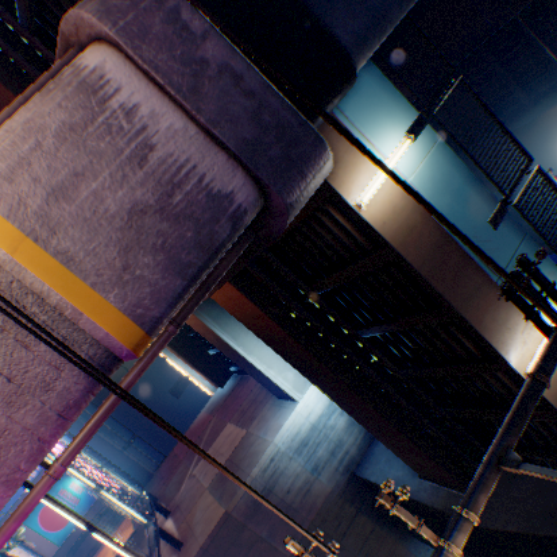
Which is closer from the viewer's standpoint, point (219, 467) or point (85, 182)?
point (219, 467)

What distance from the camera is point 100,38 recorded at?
20.8 feet

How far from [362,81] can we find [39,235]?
6.50 meters

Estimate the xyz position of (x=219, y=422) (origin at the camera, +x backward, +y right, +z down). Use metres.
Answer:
(-22.27, -3.28, 7.87)

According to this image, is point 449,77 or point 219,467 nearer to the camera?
point 219,467

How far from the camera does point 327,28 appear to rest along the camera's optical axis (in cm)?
791

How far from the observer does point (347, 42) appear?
803cm

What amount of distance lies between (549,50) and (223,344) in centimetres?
1860

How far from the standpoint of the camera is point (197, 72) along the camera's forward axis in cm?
666

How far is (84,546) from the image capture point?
73.1 ft

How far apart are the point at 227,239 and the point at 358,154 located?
3446mm

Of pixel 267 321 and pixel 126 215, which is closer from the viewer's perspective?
pixel 126 215

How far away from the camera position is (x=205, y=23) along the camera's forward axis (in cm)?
686

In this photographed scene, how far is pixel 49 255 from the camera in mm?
5412

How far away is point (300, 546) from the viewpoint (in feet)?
12.6

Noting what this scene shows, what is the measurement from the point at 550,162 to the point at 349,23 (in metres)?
18.5

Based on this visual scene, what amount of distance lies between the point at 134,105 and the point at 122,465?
2363 cm

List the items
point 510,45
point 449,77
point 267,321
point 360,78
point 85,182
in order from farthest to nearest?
point 510,45, point 267,321, point 449,77, point 360,78, point 85,182

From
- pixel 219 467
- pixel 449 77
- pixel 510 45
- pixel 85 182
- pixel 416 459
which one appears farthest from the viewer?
pixel 510 45

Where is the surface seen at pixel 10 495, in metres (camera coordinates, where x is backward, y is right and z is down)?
(-4.81, -3.38, 2.72)

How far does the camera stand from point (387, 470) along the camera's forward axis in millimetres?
15555

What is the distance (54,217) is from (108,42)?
2645 mm

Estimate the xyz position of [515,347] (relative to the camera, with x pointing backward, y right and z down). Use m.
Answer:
(-9.27, 4.84, 1.50)
